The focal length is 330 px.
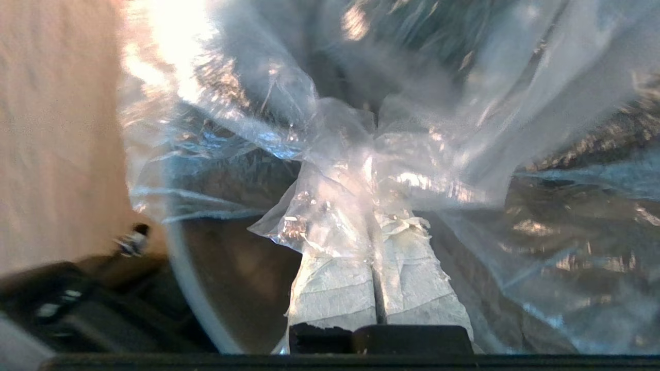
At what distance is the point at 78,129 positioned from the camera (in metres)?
0.56

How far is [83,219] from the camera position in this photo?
0.63m

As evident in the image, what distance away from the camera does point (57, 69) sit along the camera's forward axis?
53.7 cm

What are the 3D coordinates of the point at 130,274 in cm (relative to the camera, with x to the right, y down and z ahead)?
(-25.2, 10.9, 41.7)

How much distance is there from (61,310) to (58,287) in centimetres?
3.1

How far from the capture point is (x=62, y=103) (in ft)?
1.83

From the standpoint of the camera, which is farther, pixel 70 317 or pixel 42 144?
pixel 42 144

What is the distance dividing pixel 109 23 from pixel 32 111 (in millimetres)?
254

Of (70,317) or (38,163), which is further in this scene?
(38,163)

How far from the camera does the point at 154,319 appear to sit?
1.228ft

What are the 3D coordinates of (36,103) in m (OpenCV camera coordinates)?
(-0.512, -0.147, 0.576)

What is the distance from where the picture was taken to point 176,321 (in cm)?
38.7

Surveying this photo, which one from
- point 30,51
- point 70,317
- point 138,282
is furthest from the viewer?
point 30,51

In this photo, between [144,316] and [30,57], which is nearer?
[144,316]

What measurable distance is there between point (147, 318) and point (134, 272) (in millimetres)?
78

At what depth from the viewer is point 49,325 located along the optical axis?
32.6cm

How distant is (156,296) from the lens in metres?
0.41

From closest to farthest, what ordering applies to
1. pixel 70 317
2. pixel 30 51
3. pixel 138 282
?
pixel 70 317 < pixel 138 282 < pixel 30 51

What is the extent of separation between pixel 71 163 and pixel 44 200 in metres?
0.13

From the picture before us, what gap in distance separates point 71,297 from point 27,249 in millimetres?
517

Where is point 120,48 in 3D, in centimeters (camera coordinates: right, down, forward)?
(-30.7, -20.5, 48.5)

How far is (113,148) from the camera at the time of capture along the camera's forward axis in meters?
0.55

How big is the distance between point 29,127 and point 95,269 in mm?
391
